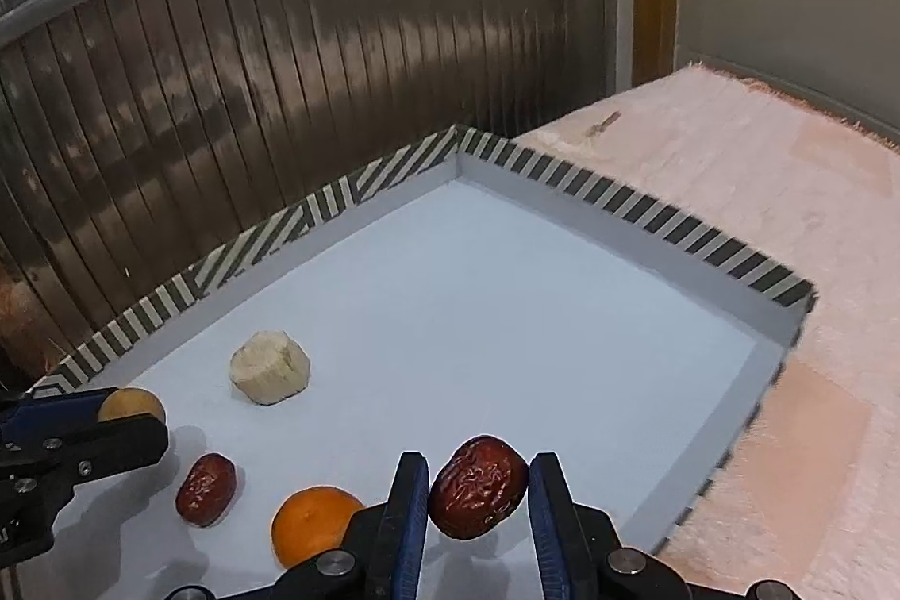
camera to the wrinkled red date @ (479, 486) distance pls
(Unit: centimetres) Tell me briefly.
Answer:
Approximately 11.5 centimetres.
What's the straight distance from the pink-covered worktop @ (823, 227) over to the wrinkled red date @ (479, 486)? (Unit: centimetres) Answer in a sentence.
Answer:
I get 29.5 centimetres.
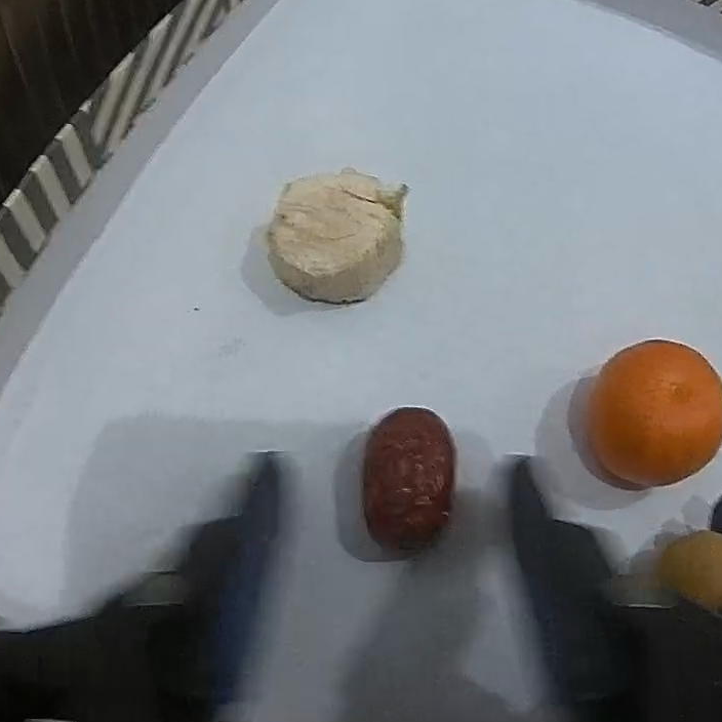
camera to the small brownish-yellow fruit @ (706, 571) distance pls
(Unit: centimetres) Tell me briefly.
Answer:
Approximately 11.0 centimetres.
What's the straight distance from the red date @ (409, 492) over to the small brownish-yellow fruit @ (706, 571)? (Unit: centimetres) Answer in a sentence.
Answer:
I get 6.4 centimetres.
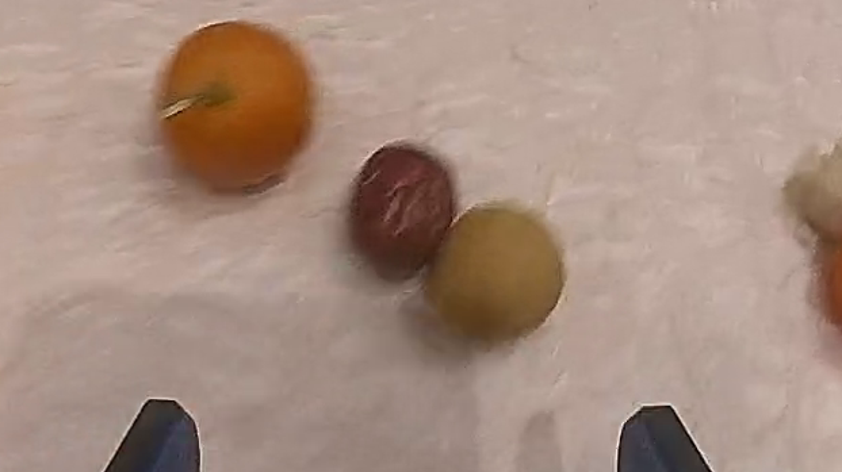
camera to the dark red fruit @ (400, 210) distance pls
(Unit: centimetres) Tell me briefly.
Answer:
Approximately 16.5 centimetres.
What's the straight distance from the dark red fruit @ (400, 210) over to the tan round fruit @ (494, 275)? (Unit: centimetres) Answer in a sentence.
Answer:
I get 2.3 centimetres.
